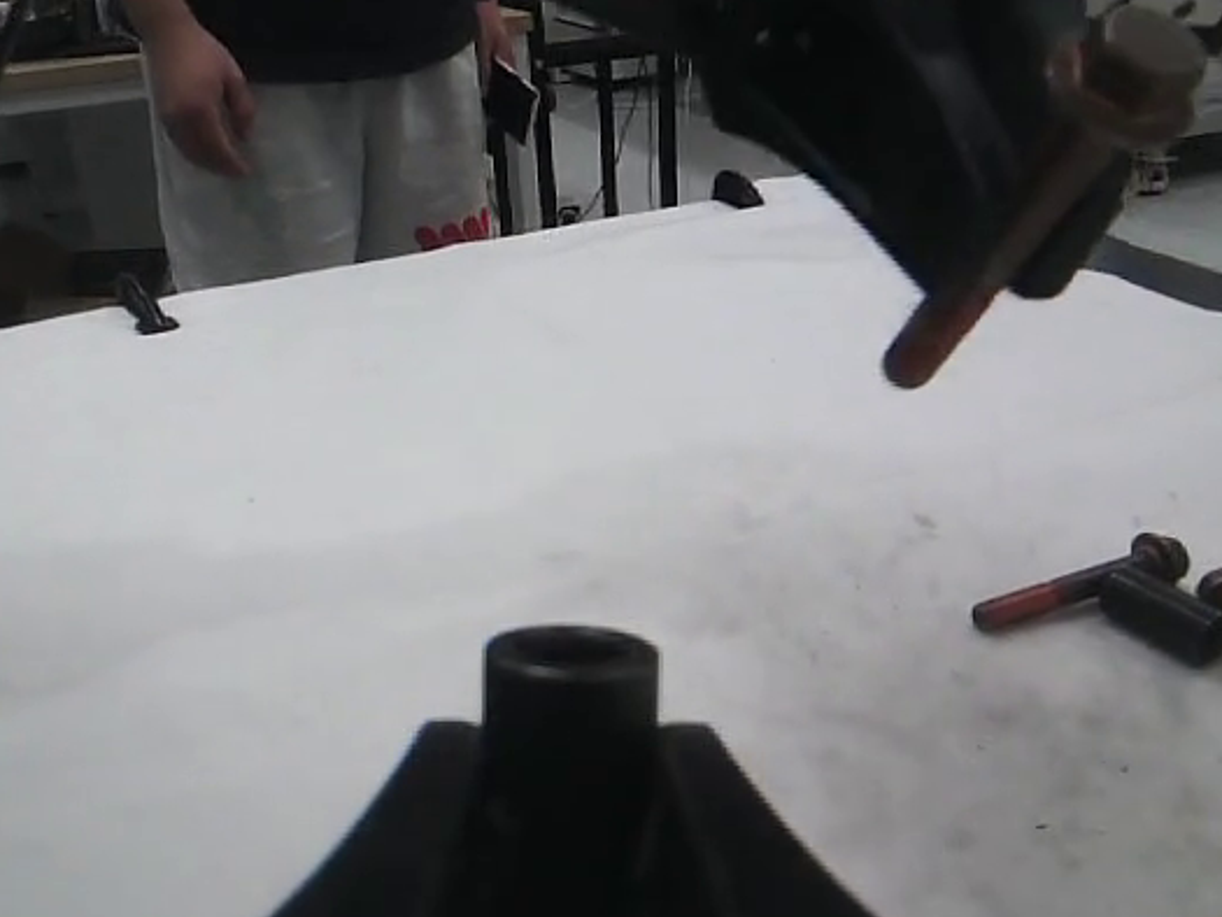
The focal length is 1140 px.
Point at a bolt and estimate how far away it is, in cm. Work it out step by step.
Pixel: (1162, 555)
Edge pixels: (975, 608), (1186, 550)
Size in the image = √((1186 − 975)² + (608 − 550)²) = 219 px
True size ≈ 7.5 cm
Distance from the camera = focal length × true size / size in the image = 1140 × 7.5 / 219 = 39.0 cm
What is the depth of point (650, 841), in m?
0.110
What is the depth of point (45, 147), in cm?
306.4
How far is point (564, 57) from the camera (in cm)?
208.5
